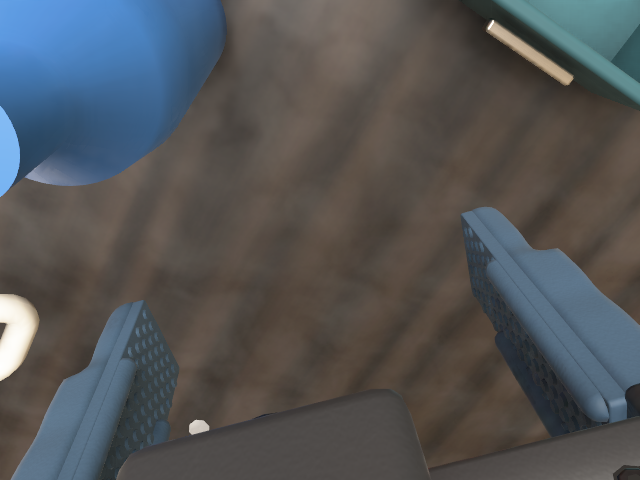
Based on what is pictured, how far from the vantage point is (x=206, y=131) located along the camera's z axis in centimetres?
31.3

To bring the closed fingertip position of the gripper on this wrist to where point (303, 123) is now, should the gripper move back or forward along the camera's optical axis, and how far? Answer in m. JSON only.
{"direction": "forward", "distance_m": 0.158}

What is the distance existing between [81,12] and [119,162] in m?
0.038

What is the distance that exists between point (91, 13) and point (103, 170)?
0.040 metres

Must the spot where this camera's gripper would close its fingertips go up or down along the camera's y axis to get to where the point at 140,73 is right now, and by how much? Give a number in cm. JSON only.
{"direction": "up", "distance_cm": 5.8}

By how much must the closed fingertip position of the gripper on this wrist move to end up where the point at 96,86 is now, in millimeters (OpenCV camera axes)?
(-50, -52, -36)

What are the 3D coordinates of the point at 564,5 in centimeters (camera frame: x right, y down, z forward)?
(13.6, -13.0, 28.9)

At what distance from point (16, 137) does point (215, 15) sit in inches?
6.89

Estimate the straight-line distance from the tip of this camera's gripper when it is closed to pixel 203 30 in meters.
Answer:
0.112

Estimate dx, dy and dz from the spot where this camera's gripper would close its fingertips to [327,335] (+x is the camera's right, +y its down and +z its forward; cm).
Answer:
(0.8, 5.5, 23.3)

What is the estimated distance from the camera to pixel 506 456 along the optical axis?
0.068 metres

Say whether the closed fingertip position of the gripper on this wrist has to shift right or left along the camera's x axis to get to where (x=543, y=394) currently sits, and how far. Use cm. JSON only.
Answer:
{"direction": "right", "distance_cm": 5.1}

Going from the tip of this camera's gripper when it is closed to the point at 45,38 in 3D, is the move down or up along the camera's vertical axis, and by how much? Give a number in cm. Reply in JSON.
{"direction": "up", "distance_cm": 6.1}

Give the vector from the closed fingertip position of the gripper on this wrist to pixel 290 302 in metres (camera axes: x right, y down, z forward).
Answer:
(-0.019, 0.029, 0.217)

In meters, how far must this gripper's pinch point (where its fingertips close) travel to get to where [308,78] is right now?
0.184

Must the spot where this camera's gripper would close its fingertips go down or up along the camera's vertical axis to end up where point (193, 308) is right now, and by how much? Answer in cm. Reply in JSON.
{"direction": "down", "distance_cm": 3.2}

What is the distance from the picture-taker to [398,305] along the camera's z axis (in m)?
0.383

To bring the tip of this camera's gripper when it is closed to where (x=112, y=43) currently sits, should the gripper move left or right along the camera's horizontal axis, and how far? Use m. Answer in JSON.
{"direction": "left", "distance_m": 0.047}

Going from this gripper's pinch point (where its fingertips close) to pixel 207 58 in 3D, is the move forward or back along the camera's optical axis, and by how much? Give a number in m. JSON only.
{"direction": "forward", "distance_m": 0.047}

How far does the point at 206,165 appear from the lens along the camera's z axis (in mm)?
323
